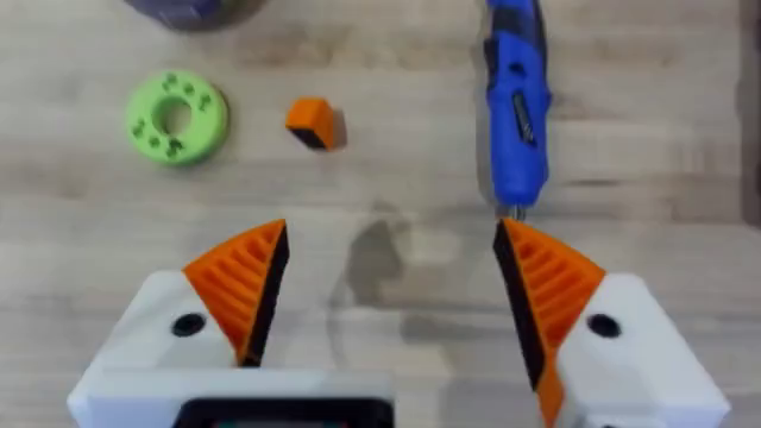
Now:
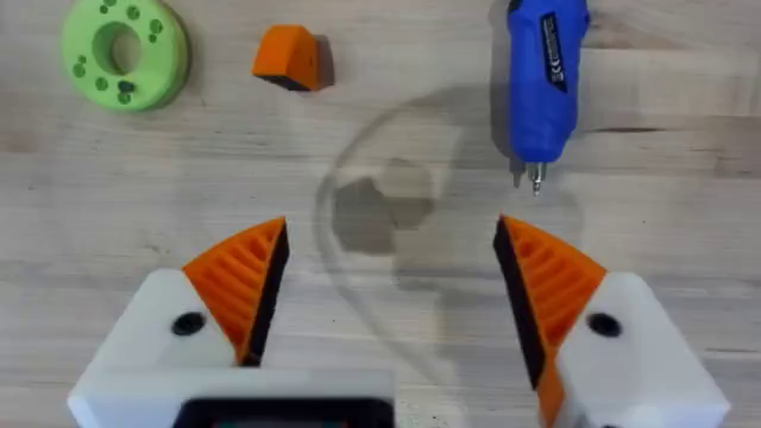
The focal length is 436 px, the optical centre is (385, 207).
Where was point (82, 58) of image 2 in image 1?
[142, 122]
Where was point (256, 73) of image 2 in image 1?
[288, 125]
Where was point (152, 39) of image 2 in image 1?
[201, 109]
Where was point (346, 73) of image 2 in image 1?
[356, 138]
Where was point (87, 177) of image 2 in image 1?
[129, 221]
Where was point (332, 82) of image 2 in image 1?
[344, 144]
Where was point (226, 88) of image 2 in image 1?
[257, 148]
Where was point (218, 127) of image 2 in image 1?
[247, 179]
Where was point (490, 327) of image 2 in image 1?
[484, 362]
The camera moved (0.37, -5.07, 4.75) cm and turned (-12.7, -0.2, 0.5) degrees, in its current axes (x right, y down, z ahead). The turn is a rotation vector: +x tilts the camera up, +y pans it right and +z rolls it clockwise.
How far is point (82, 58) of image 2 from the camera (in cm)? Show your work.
In image 1: (142, 122)
Lens distortion: small
Without the rotation = (142, 122) rotated by (12.7, 0.2, -0.5) degrees = (126, 18)
Shift in x = 126 - 82 = 44 px
Pixels from centre = 126 - 385 = -259 px
Depth = (focal length × move right - pixels from centre × move ahead) / shift = (436 × 0.37 - (-259) × 4.75) / 44 = (161.32 - (-1230.25)) / 44 = 1391.57 / 44 = 31.6 cm
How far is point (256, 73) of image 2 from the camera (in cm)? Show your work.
In image 1: (288, 125)
Lens distortion: small
Without the rotation = (288, 125) rotated by (12.7, 0.2, -0.5) degrees = (282, 20)
Shift in y = 20 - 73 = -53 px
Pixels from centre = 20 - 207 = -187 px
Depth = (focal length × move down - pixels from centre × move ahead) / shift = (436 × (-5.07) - (-187) × 4.75) / (-53) = (-2210.52 - (-888.25)) / (-53) = -1322.27 / (-53) = 24.9 cm
